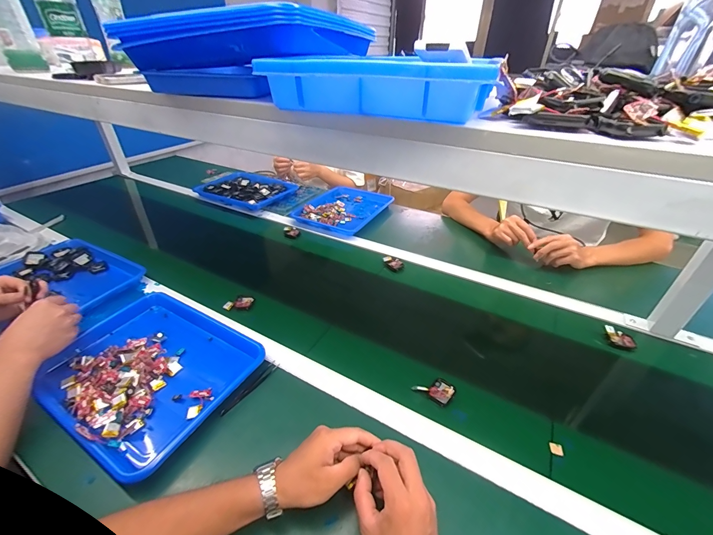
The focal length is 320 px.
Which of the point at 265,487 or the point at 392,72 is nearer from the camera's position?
the point at 392,72

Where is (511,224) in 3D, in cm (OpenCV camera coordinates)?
(40.2, -11.2, 81.7)

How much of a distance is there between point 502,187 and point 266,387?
46.3cm

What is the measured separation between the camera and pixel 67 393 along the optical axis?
0.480m

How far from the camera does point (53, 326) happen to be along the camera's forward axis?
496mm

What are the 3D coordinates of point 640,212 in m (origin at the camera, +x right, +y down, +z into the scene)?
(0.212, -0.041, 0.235)

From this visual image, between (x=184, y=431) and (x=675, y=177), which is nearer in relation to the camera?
(x=675, y=177)

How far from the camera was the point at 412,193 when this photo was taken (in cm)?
238.7

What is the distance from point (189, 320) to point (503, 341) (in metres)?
0.967

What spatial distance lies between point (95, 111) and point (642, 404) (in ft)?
3.856

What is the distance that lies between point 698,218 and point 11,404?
0.792 m

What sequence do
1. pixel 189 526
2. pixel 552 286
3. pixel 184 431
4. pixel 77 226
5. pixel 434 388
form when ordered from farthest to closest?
pixel 77 226
pixel 552 286
pixel 434 388
pixel 184 431
pixel 189 526

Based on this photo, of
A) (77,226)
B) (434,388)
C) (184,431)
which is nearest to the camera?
(184,431)

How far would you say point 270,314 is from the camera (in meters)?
0.677

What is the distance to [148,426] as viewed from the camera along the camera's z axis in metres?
0.463

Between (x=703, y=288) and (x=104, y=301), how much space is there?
1.158 m

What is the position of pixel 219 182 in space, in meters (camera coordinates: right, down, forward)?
(-0.516, -0.322, 1.190)

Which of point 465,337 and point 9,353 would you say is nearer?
point 9,353

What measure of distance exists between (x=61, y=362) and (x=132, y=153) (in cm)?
160.3

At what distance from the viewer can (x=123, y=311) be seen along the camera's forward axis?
2.045 ft

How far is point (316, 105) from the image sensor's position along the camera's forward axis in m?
0.304

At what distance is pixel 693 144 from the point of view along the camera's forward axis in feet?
0.733

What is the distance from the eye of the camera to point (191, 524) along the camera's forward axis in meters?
0.328
